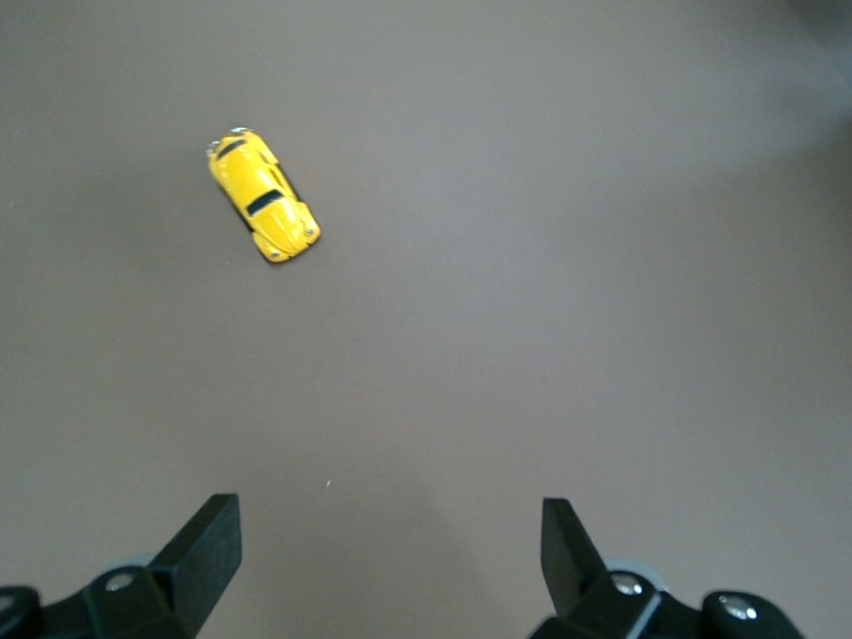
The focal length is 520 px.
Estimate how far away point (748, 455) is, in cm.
39.3
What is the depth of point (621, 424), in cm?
39.5
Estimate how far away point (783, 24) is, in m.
0.423
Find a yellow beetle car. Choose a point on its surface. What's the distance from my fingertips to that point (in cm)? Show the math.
Where the fingertips would meet: at (395, 509), depth ≈ 16.4 cm
Yellow beetle car: at (246, 172), depth ≈ 37.9 cm
Forward = object depth - fingertip depth = 37.9 - 16.4 = 21.5 cm
Right of the fingertips ≈ -12.4 cm
Down from the fingertips ≈ -17.0 cm
Straight-line distance = √(forward² + right² + down²) = √(21.5² + (-12.4)² + (-17.0)²) = 30.1 cm
